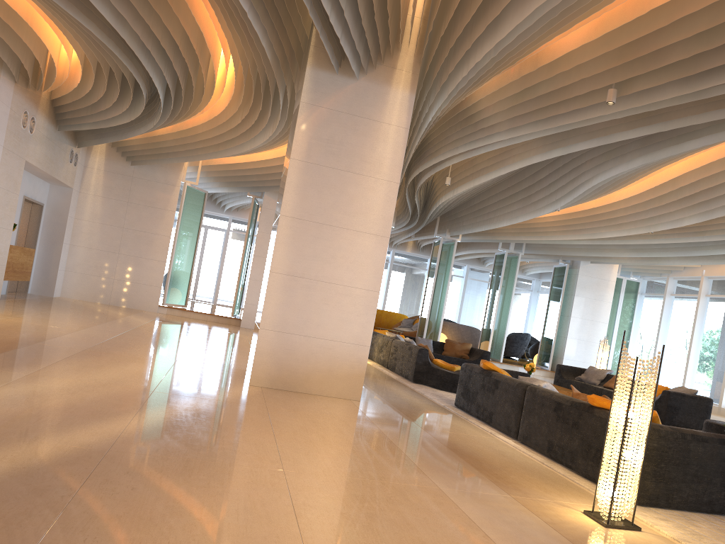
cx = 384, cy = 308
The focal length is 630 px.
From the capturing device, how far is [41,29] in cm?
864

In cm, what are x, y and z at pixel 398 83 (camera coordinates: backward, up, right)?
(-706, 253, 17)

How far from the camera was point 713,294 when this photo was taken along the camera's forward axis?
1667 cm

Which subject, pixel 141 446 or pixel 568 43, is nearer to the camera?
pixel 141 446

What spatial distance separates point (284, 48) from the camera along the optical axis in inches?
269

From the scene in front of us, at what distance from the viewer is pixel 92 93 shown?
11198 mm

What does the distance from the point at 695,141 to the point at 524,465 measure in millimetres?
4448

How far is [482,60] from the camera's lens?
6207mm

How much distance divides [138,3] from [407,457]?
5.37m

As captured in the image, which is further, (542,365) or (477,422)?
(542,365)

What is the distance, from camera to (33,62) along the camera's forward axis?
1037cm

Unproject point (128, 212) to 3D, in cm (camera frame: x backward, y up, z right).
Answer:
(-1566, 238, -638)

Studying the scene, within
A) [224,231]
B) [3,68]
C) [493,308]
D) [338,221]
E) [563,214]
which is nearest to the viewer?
[338,221]

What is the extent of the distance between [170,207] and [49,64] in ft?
15.9

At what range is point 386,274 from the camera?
81.5 ft

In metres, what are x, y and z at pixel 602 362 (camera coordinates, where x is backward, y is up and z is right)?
(-14.56, -1.25, 5.07)

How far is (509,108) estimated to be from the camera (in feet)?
25.5

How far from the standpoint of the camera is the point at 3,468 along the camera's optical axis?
2.95 meters

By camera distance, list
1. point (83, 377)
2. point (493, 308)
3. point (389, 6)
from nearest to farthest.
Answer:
point (83, 377), point (389, 6), point (493, 308)

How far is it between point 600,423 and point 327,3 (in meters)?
4.17

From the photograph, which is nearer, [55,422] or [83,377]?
[55,422]

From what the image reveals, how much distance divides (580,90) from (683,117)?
1093 mm

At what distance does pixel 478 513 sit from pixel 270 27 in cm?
516
